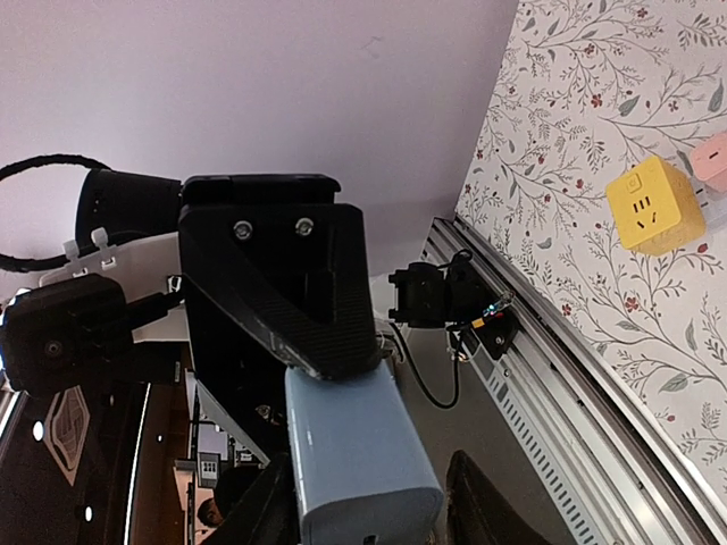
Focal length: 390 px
What distance is the spot at pixel (160,453) from the camera at? It's about 3811 millimeters away.
Out of the spot at pixel (590,427) and the spot at pixel (284,252), which one is the farther away? It would be the spot at pixel (590,427).
hey which is further back, the spot at pixel (633,179) or the spot at pixel (514,195) The spot at pixel (514,195), it's more distant.
Which one's further back, the spot at pixel (245,145) or the spot at pixel (638,14)? The spot at pixel (245,145) is the farther one.
